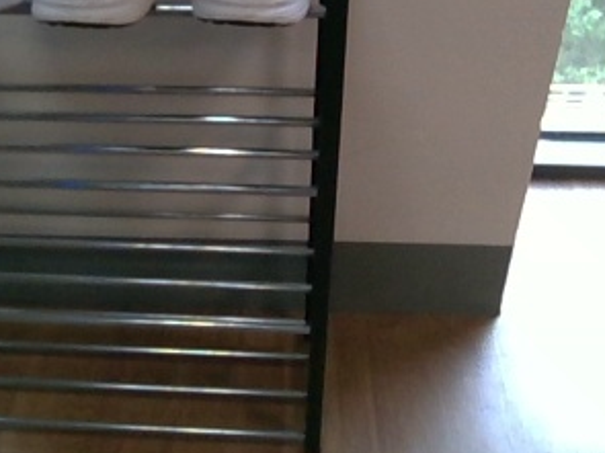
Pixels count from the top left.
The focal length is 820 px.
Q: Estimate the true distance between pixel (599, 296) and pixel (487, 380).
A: They're about 24.6 centimetres apart.
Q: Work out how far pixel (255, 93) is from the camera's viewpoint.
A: Around 88.5 centimetres.
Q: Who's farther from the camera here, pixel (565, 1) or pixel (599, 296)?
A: Pixel (599, 296), by depth.
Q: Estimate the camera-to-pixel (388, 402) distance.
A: Approximately 99.3 centimetres.
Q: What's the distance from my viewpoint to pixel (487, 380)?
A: Roughly 103.2 centimetres from the viewpoint.
